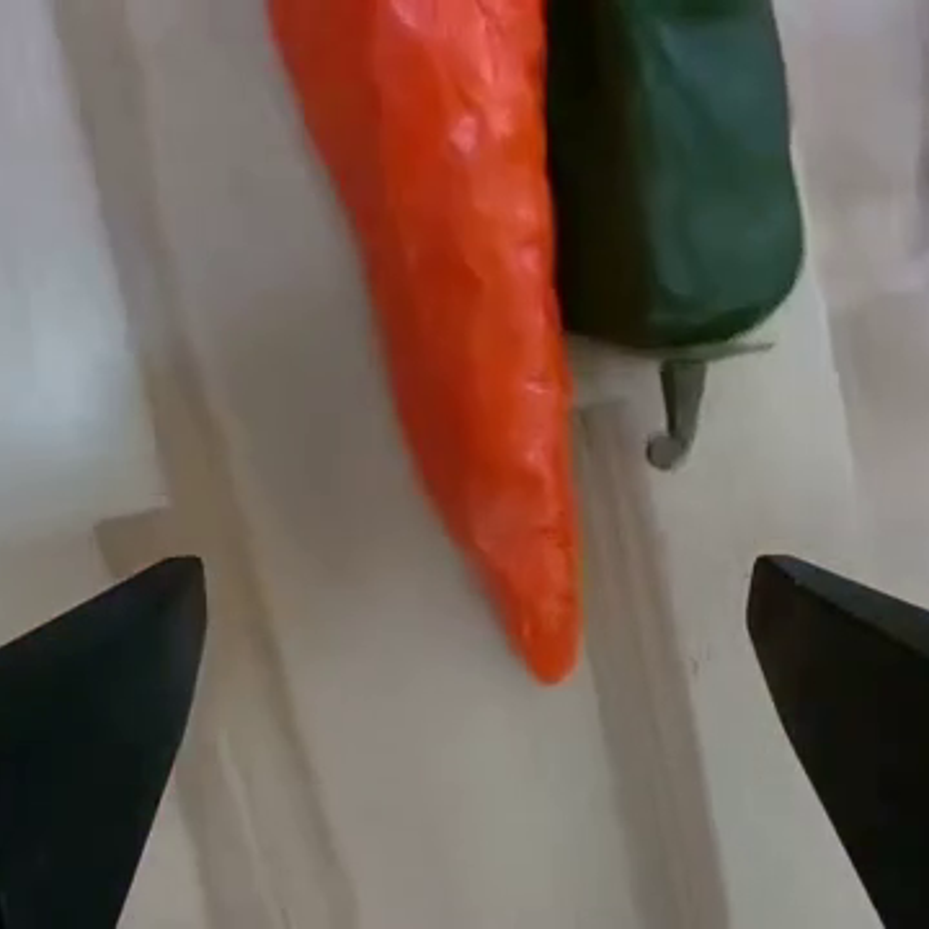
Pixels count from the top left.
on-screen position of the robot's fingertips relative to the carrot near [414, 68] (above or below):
below
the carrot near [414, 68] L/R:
left
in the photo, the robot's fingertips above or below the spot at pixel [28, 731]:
above
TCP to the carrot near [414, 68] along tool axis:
3.2 centimetres
